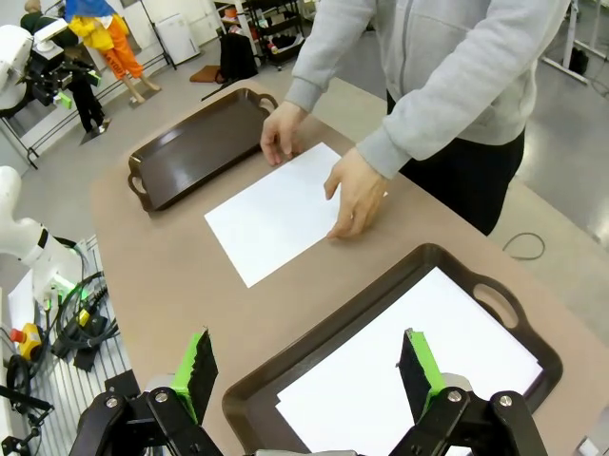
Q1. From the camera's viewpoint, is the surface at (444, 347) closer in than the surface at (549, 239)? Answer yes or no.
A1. yes

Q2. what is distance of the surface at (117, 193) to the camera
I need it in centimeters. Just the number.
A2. 80.4

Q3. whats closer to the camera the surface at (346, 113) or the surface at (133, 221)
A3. surface at (133, 221)

